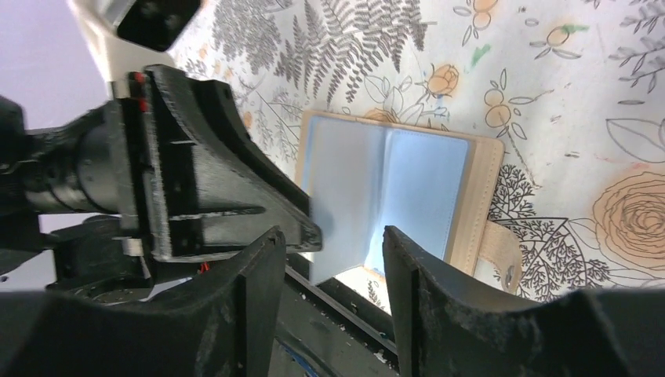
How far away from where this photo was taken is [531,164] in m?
0.164

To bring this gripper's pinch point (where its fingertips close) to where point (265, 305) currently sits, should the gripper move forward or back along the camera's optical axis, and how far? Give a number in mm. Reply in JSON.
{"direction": "back", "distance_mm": 44}

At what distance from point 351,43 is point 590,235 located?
18.7 cm

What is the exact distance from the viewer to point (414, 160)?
0.202 metres

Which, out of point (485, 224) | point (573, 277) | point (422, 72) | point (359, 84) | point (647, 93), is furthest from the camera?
point (359, 84)

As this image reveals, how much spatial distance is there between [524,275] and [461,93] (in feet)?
0.331

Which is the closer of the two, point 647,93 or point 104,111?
point 647,93

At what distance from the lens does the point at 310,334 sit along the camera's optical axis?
0.972 feet

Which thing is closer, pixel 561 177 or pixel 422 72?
pixel 561 177

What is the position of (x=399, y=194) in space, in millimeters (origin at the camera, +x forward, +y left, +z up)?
(213, -40, -1)

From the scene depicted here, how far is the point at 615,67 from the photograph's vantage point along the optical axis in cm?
14.0

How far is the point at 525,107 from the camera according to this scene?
0.540ft

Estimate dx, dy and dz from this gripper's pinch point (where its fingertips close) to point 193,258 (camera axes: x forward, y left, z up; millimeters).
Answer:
(29, 74, -16)

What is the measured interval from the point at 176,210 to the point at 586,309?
182mm

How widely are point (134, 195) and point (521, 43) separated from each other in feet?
0.682

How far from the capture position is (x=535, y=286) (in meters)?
0.166

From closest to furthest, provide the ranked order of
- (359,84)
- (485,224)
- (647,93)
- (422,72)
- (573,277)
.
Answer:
(647,93) → (573,277) → (485,224) → (422,72) → (359,84)

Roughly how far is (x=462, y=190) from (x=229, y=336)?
0.482 ft

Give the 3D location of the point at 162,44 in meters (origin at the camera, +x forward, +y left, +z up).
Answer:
(0.201, 0.103, 0.088)

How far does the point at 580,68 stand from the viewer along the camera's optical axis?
0.148 m

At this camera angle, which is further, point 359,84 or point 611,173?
point 359,84

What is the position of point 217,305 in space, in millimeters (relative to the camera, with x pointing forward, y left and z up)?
(67, 23, -23)

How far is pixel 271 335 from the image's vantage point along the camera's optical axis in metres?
0.116

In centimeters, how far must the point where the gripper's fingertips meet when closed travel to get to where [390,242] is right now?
3.0

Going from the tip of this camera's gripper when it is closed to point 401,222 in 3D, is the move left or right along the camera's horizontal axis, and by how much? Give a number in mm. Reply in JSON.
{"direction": "right", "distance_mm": 42}

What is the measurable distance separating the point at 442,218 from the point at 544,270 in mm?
54

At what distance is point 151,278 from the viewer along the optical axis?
1.220 feet
